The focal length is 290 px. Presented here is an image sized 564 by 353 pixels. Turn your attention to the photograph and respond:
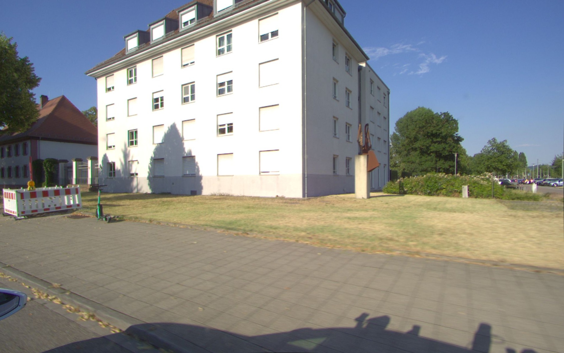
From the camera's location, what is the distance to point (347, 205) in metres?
13.7

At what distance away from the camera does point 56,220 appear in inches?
419

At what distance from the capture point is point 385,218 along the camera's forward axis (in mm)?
9348

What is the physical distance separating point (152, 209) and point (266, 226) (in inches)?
282

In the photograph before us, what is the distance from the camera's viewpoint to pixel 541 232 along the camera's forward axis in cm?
717

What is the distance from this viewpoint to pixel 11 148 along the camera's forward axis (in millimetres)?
43541

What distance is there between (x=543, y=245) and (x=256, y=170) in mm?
14830

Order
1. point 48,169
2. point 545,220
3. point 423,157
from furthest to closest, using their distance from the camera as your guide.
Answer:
point 423,157 > point 48,169 > point 545,220

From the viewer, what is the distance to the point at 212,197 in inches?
721

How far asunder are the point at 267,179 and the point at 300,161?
2.64 metres

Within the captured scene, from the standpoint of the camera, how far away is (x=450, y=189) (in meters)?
20.9

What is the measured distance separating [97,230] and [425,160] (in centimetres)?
6841

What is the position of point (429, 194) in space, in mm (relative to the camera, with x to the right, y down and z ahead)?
(11036, 899, 21647)

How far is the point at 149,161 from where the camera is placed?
2491cm

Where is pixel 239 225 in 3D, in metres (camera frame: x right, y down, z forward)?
(-1.20, 1.19, 8.15)

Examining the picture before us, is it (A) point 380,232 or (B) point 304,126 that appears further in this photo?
(B) point 304,126

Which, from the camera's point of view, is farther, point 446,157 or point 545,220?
point 446,157

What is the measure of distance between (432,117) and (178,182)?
60331 millimetres

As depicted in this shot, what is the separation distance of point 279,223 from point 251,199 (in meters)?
8.23

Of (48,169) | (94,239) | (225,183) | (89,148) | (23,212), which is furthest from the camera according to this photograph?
(89,148)

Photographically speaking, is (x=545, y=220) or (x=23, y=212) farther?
(x=23, y=212)

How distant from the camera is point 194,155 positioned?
861 inches

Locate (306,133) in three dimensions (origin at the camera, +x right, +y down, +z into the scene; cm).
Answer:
(142, -272, 1709)
